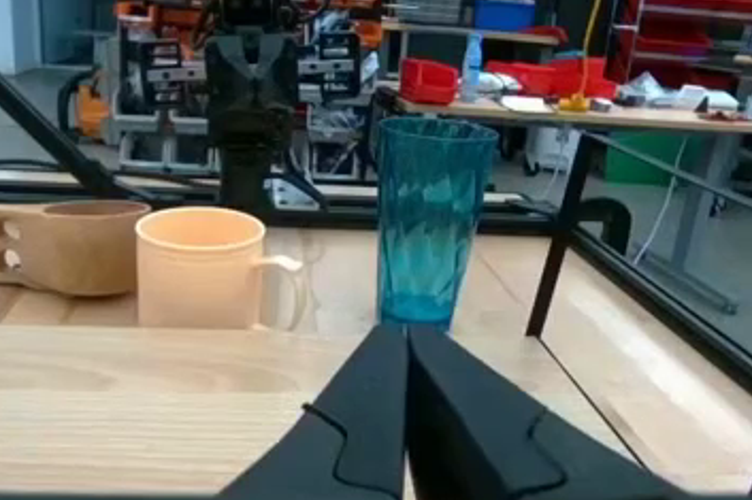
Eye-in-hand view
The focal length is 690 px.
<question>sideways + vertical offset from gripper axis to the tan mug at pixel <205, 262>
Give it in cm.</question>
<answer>9.2 cm left, 11.4 cm down</answer>
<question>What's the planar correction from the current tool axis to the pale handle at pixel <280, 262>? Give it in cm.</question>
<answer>4.7 cm left, 12.0 cm down</answer>
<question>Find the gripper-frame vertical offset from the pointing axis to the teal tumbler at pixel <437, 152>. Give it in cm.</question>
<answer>6.3 cm down</answer>
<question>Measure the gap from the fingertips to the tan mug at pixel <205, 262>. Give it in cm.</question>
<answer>33.5 cm</answer>
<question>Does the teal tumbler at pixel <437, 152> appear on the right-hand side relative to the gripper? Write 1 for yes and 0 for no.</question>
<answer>1</answer>
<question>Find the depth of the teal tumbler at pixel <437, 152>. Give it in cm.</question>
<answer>48.9 cm</answer>
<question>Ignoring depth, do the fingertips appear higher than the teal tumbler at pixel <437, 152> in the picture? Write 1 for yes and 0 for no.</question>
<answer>0</answer>
